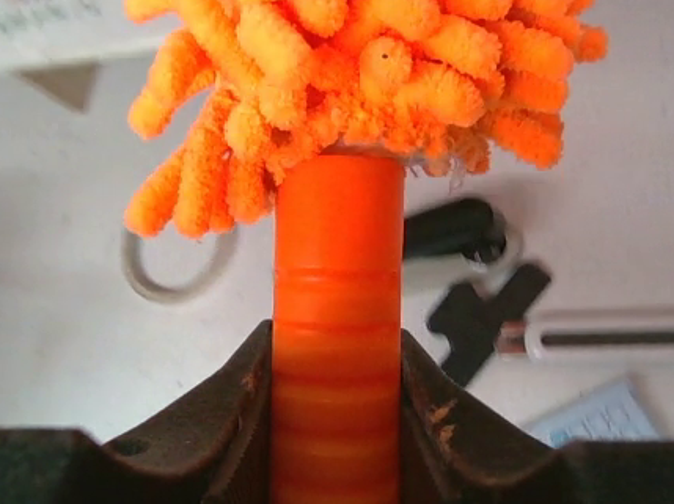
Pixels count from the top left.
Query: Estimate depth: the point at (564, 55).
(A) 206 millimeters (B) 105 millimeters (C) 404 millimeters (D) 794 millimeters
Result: B
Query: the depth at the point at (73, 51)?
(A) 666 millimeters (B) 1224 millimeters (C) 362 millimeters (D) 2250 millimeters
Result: C
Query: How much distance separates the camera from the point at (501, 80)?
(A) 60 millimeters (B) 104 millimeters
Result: B
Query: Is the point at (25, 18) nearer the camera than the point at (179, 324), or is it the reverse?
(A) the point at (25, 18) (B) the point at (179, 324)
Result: A
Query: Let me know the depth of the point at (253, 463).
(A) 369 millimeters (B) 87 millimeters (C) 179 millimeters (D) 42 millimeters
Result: B
